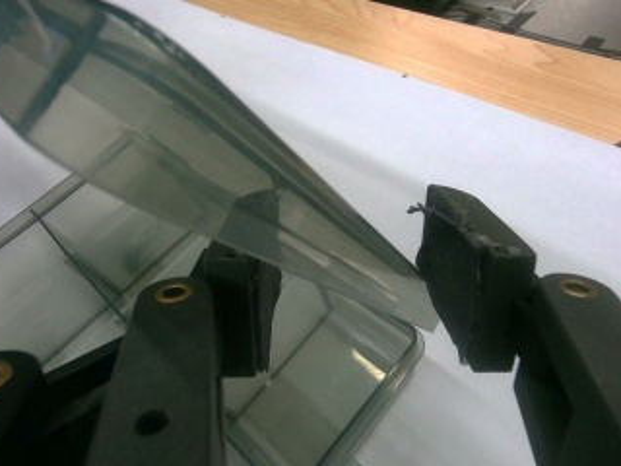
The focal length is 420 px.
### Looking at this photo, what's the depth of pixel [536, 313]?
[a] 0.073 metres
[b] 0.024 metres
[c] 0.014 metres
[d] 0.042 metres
a

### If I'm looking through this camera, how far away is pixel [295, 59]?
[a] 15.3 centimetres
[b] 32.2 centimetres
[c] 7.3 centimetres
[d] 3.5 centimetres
b

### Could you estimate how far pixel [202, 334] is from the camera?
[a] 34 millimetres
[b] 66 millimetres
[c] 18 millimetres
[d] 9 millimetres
b

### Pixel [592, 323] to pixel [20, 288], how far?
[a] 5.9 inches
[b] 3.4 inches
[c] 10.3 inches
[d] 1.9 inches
c

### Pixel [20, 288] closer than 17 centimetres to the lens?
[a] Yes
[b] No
b

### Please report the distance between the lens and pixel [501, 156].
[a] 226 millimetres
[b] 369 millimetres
a

